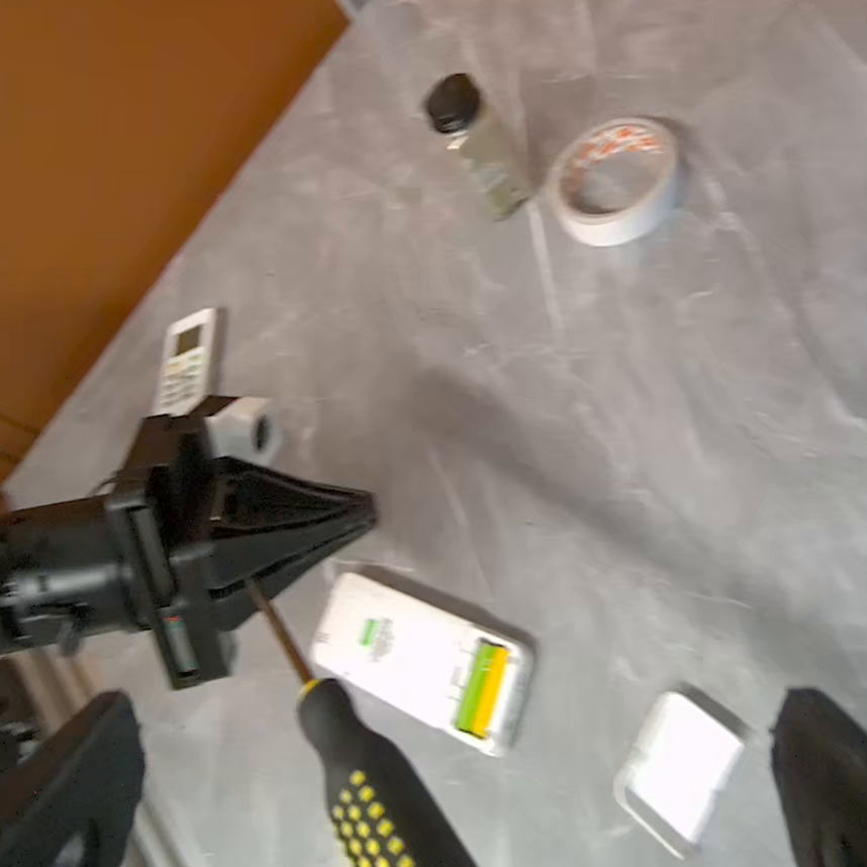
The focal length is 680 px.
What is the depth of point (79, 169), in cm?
70.8
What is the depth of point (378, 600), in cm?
42.7
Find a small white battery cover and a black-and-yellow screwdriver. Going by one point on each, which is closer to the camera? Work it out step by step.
Small white battery cover: at (682, 763), depth ≈ 32.6 cm
Black-and-yellow screwdriver: at (399, 832), depth ≈ 18.9 cm
Depths: 18.9 < 32.6
Closer to the camera: black-and-yellow screwdriver
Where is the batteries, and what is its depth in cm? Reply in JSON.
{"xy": [488, 685], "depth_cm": 37.4}
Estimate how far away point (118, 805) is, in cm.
9.0
